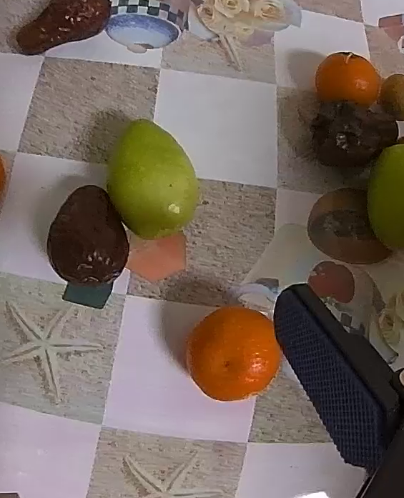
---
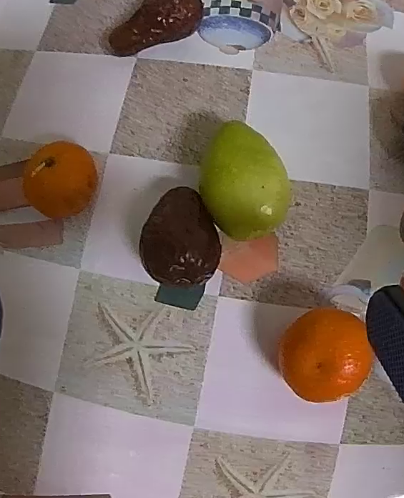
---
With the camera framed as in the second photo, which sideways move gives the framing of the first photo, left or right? right
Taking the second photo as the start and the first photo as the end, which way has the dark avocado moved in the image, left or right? left
